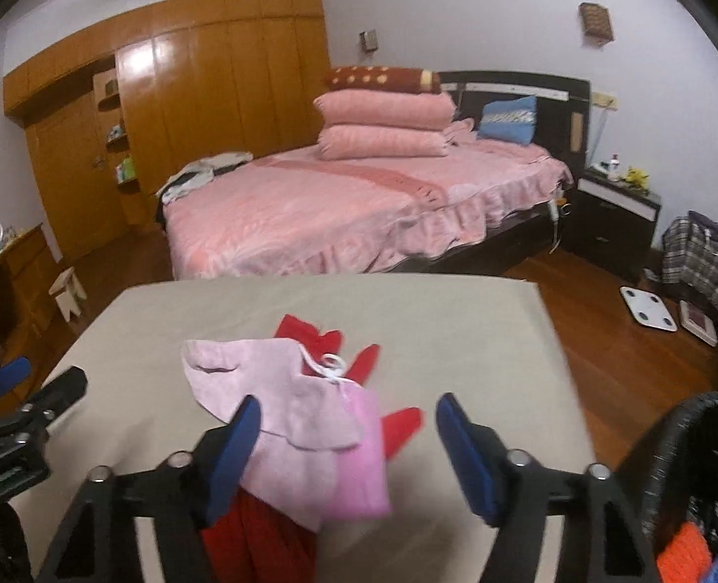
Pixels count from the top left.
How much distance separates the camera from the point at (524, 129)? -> 141 cm.
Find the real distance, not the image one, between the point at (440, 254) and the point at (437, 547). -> 84 cm.
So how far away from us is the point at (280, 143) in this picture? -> 310 cm.
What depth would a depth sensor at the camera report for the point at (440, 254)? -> 90 cm.
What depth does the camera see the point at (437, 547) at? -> 11 cm.
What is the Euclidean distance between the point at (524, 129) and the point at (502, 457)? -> 192 cm.
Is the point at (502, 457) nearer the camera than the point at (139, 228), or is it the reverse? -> The point at (502, 457).
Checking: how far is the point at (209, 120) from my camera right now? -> 250 cm.
